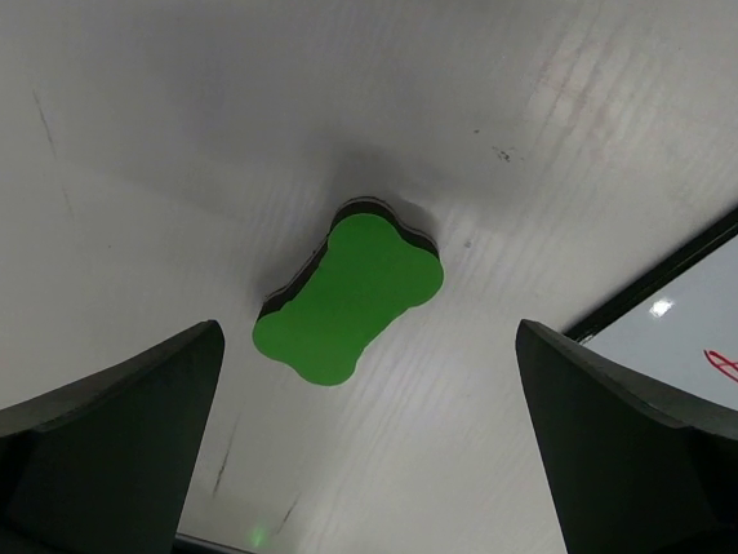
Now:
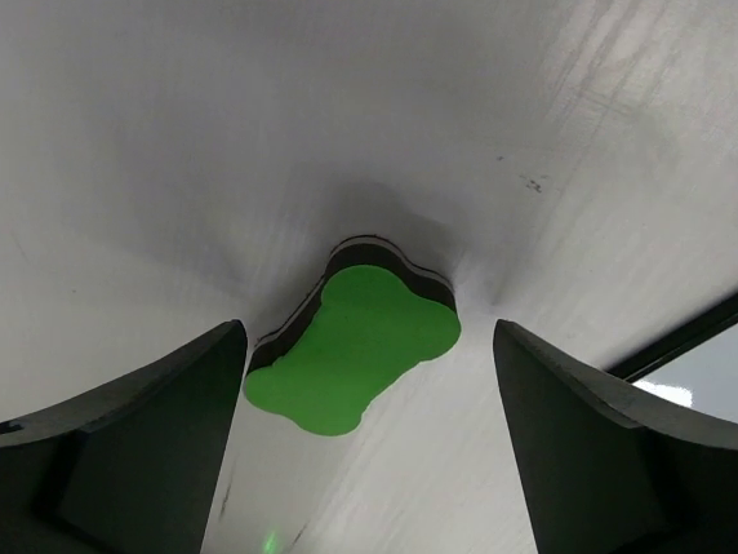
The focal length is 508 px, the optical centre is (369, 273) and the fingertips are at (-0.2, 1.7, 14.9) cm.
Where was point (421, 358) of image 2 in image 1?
[409, 304]
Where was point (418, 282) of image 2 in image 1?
[408, 234]
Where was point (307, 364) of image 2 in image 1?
[311, 308]
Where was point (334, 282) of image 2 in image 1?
[339, 228]
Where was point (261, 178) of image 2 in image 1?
[281, 146]
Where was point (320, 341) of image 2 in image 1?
[324, 284]
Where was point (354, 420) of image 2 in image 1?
[349, 368]
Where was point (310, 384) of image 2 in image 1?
[312, 329]
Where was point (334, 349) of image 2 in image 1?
[335, 294]
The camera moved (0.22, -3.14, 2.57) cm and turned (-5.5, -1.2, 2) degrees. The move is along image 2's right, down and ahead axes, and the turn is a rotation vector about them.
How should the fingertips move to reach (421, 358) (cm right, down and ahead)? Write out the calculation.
In image 1: (409, 304)
Lens distortion: small
With the camera's turn undone = (409, 304) rotated by (5.5, 1.2, -2) degrees = (420, 254)
Parallax in y = 254 - 358 = -104 px
Pixels from centre = 254 - 273 = -19 px
Depth = (focal length × move down - pixels from centre × move ahead) / parallax = (508 × (-3.14) - (-19) × 2.57) / (-104) = (-1595.12 - (-48.83)) / (-104) = -1546.29 / (-104) = 14.9 cm
Right of the camera = (x - centre x) × depth / focal length = (421 - 369) × 14.9 / 508 = 1.5 cm
Down from the camera = (y - centre y) × depth / focal length = (358 - 273) × 14.9 / 508 = 2.5 cm
From the fingertips = (right, down, depth) - fingertips = (1.5, 2.5, 14.9) - (-0.2, 1.7, 14.9) = (1.7, 0.8, 0.0) cm
Between the fingers? yes
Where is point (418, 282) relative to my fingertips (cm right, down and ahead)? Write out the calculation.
In image 1: (408, 234)
Lens distortion: small
With the camera's turn undone = (408, 234) rotated by (5.5, 1.2, -2) degrees = (417, 183)
Parallax in y = 183 - 282 = -99 px
Pixels from centre = 183 - 273 = -90 px
Depth = (focal length × move down - pixels from centre × move ahead) / parallax = (508 × (-3.14) - (-90) × 2.57) / (-99) = (-1595.12 - (-231.3)) / (-99) = -1363.82 / (-99) = 13.8 cm
Right of the camera = (x - centre x) × depth / focal length = (418 - 369) × 13.8 / 508 = 1.3 cm
Down from the camera = (y - centre y) × depth / focal length = (282 - 273) × 13.8 / 508 = 0.2 cm
From the fingertips = (right, down, depth) - fingertips = (1.3, 0.2, 13.8) - (-0.2, 1.7, 14.9) = (1.5, -1.5, -1.1) cm
Between the fingers? no
